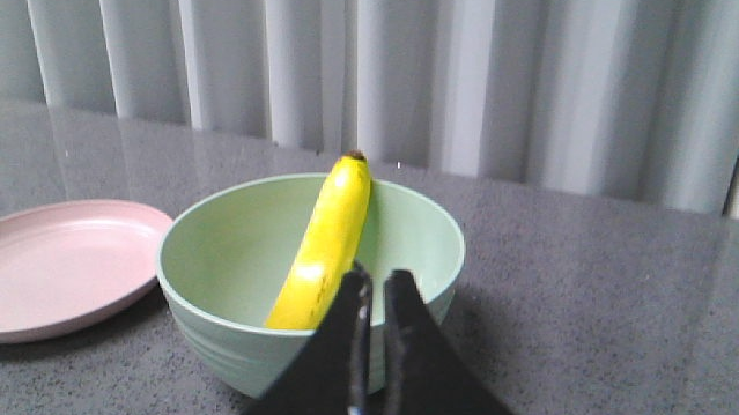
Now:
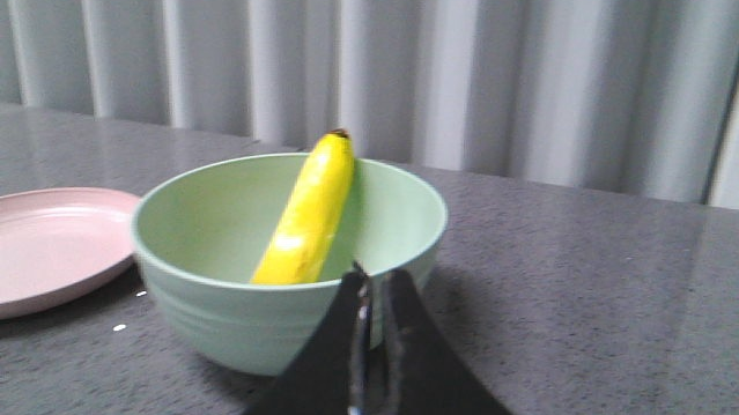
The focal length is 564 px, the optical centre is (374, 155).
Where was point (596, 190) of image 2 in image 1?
[614, 199]
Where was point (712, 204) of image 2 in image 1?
[733, 215]
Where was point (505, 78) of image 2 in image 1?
[525, 83]
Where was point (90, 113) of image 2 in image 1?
[111, 112]
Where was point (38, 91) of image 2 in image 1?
[59, 90]
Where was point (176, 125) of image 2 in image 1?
[195, 126]
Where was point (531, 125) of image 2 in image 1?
[550, 131]
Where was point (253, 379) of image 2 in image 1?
hidden
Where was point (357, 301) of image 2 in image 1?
on the gripper
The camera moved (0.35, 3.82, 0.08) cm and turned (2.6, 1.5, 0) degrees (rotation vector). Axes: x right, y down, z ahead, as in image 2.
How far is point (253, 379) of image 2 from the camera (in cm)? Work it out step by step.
Same point in image 1: hidden, so can't triangulate
Depth ~ 34.6 cm
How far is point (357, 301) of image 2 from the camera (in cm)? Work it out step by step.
Same point in image 1: it moves with the camera, so can't triangulate
Depth ~ 9.8 cm
